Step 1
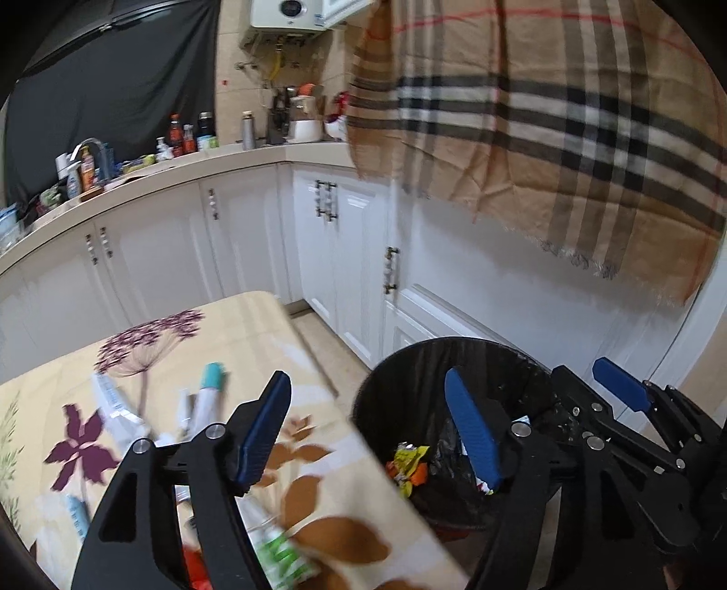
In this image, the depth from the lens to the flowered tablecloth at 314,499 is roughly 15 cm.
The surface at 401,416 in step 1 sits 38 cm from the camera.
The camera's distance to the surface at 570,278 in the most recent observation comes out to 31 cm.
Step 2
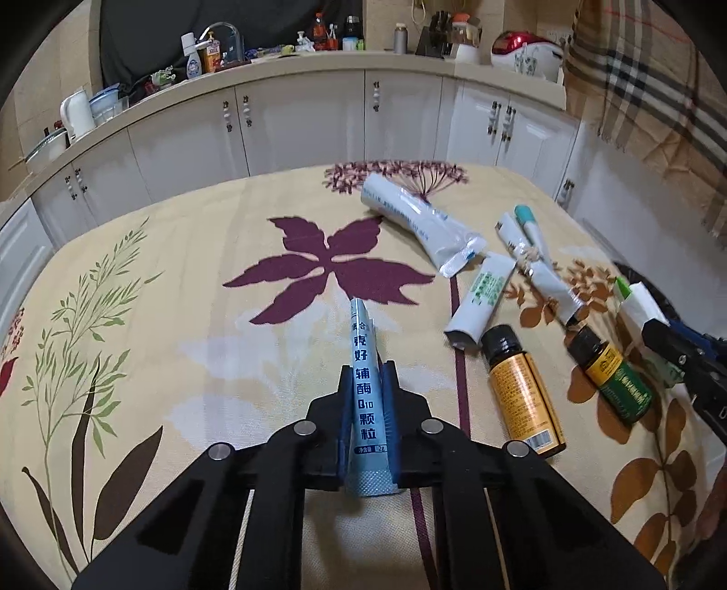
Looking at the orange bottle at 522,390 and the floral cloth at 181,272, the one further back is the floral cloth.
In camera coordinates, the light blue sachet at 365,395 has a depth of 11 cm.
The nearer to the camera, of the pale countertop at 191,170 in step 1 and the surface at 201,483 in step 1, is the surface at 201,483 in step 1.
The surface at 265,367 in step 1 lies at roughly 24 cm from the camera.
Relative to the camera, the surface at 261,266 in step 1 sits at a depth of 109 cm.
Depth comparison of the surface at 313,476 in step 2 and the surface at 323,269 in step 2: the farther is the surface at 323,269 in step 2.
